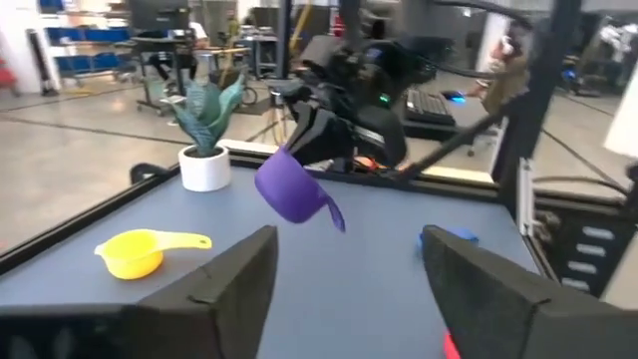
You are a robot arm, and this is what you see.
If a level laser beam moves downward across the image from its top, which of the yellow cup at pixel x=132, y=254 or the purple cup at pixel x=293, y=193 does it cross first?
the purple cup
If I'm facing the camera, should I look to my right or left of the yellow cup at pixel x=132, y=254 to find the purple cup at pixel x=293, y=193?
left
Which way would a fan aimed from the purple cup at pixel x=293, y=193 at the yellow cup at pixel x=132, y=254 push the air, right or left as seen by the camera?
left
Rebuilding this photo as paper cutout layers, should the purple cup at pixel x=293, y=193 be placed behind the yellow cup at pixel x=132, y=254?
no
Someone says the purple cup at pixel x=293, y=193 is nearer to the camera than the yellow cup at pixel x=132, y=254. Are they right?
yes
